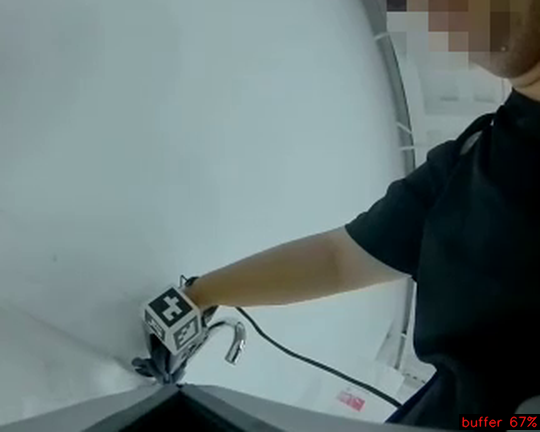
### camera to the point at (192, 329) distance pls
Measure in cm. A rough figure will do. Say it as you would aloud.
Thirty-six centimetres.

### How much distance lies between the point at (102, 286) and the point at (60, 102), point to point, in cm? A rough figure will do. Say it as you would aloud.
Thirty-three centimetres.

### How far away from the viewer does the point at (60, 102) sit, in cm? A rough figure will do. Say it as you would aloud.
Thirty centimetres.

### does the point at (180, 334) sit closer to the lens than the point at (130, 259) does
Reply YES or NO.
YES.

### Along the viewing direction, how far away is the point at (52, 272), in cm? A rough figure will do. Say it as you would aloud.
Thirty centimetres.

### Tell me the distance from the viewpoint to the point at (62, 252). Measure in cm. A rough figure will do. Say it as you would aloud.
Thirty-one centimetres.

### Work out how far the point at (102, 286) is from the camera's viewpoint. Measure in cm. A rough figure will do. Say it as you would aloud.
Thirty-seven centimetres.

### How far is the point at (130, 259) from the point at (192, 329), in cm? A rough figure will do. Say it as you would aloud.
Eighteen centimetres.

